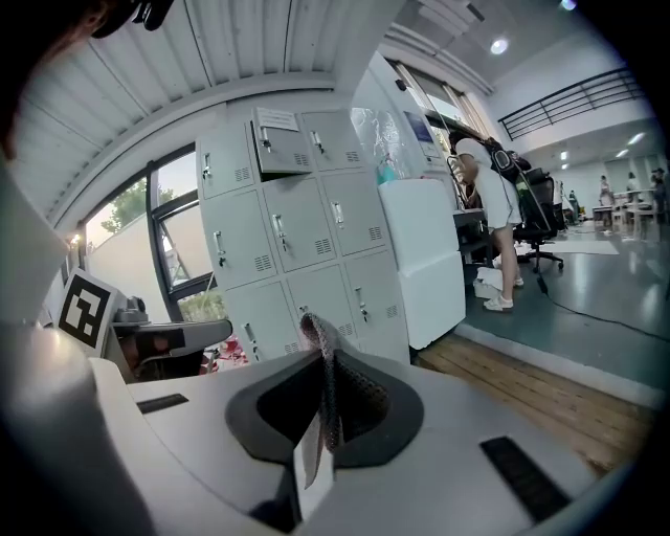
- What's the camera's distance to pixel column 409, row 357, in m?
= 0.920
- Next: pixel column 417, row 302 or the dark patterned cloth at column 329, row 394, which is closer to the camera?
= dark patterned cloth at column 329, row 394
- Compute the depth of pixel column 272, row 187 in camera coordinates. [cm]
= 68.1
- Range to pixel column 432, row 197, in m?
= 0.866
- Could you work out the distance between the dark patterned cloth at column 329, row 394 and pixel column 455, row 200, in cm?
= 236.7
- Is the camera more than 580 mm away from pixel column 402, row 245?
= Yes.
